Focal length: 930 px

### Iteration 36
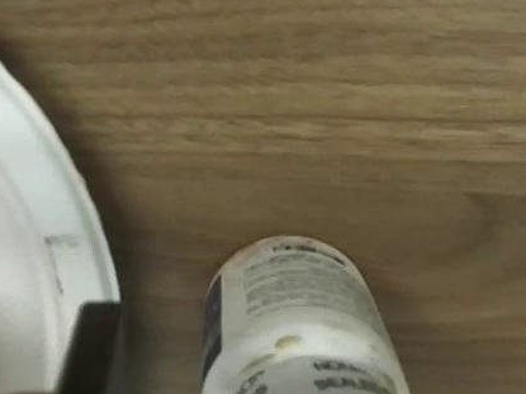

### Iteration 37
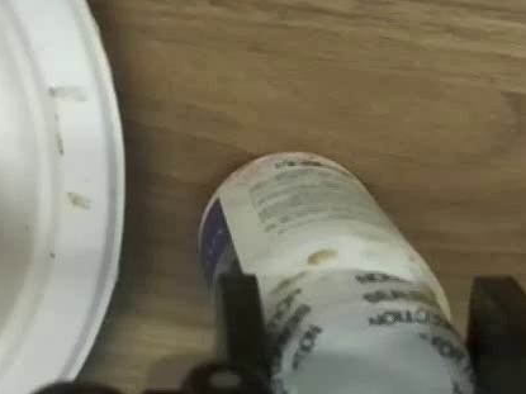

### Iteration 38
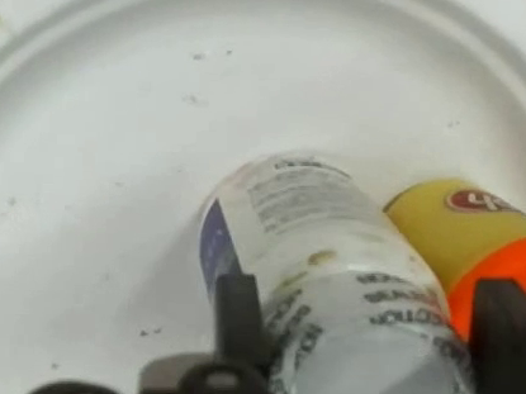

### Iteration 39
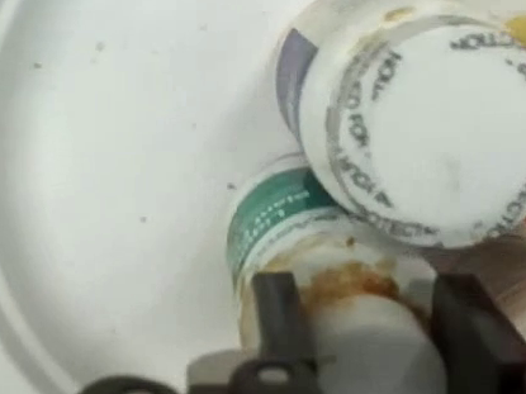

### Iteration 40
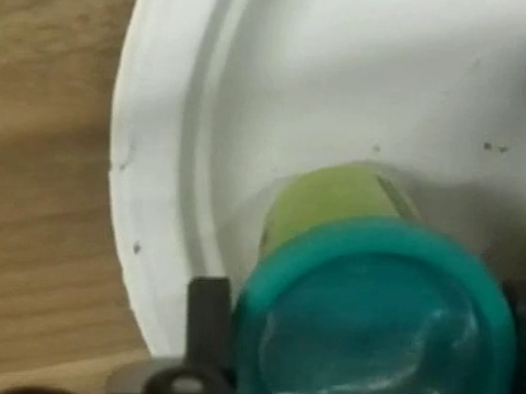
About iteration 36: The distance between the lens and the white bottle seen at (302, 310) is 20 cm.
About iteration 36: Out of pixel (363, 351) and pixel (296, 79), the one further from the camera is pixel (296, 79).
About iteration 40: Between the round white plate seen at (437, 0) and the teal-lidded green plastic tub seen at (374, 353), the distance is 8 cm.
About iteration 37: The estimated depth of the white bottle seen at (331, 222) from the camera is 18 cm.
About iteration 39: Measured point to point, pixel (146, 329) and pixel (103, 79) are 7 cm apart.
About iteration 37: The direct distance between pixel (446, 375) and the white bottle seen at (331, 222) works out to 4 cm.
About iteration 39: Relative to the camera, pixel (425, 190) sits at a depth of 16 cm.
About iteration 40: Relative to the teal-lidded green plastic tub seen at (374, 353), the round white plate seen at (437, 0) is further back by 3 cm.
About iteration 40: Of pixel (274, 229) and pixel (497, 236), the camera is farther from pixel (497, 236).
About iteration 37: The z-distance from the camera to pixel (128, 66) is 23 cm.
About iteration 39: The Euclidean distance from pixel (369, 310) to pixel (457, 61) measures 4 cm.
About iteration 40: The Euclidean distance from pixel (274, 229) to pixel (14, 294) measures 8 cm.
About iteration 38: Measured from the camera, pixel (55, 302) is 24 cm away.
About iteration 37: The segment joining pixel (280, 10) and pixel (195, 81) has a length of 3 cm.
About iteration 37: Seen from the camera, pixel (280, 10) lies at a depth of 23 cm.
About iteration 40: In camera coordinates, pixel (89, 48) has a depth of 21 cm.
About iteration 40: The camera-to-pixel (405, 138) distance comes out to 22 cm.
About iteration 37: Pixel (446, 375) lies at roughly 16 cm from the camera.
